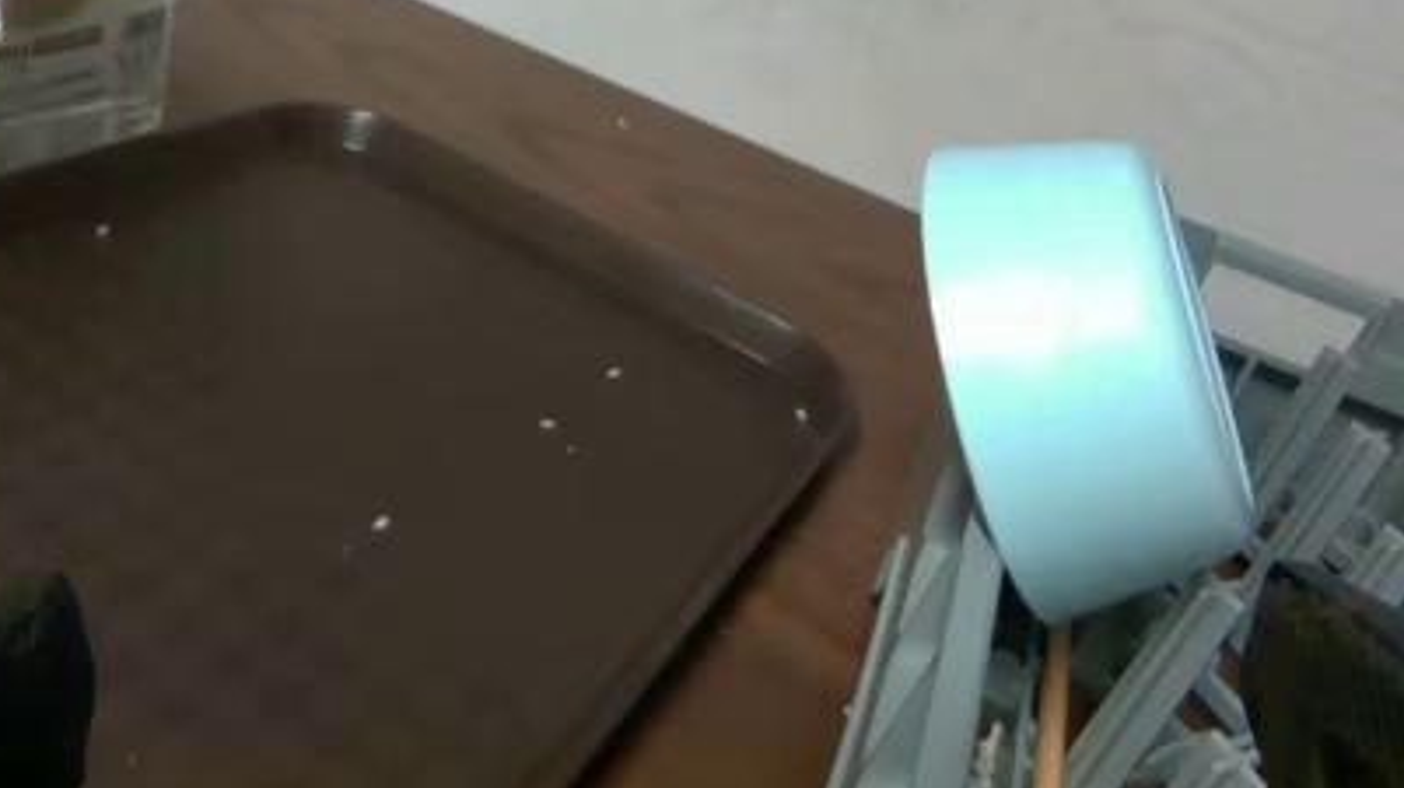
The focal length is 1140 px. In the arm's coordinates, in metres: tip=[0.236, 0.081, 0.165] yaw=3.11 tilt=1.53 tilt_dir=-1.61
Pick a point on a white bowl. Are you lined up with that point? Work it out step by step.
White bowl: pixel (1066, 295)
Going straight down, the gripper lands: below the picture
Gap right in the picture ≈ 0.088 m
Gap up in the picture ≈ 0.136 m
Picture right, in the arm's axes = (cos(yaw), sin(yaw)) = (cos(3.11), sin(3.11)) = (-1.000, 0.032)
Picture up, in the arm's axes = (-sin(yaw), cos(yaw)) = (-0.032, -1.000)
Move = gap right * picture right + gap up * picture up = 0.088 * (-1.000, 0.032) + 0.136 * (-0.032, -1.000) = (-0.092, -0.133) m
New position = tip + move = (0.236, 0.081) + (-0.092, -0.133) = (0.144, -0.052) m
Distance to move = sqrt((-0.092)^2 + (-0.133)^2) = 0.162 m
Lined up (within 0.02 m)? 0.162 >= 0.02, so no
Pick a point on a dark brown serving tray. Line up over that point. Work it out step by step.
Dark brown serving tray: pixel (239, 372)
Going straight down, the gripper lands: below the picture
Gap right in the picture ≈ -0.112 m
Gap up in the picture ≈ 0.246 m
Picture right, in the arm's axes = (cos(yaw), sin(yaw)) = (cos(3.11), sin(3.11)) = (-1.000, 0.032)
Picture up, in the arm's axes = (-sin(yaw), cos(yaw)) = (-0.032, -1.000)
Move = gap right * picture right + gap up * picture up = -0.112 * (-1.000, 0.032) + 0.246 * (-0.032, -1.000) = (0.104, -0.250) m
New position = tip + move = (0.236, 0.081) + (0.104, -0.250) = (0.340, -0.169) m
Distance to move = sqrt(0.104^2 + (-0.250)^2) = 0.271 m
Lined up before moving (within 0.02 m)? 0.271 >= 0.02, so no
